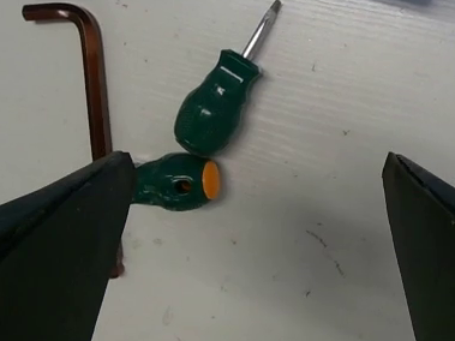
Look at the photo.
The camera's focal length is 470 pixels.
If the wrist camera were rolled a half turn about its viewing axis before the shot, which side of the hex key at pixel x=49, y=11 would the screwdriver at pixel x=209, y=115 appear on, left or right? left
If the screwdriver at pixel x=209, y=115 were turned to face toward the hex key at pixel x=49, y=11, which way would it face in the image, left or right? left
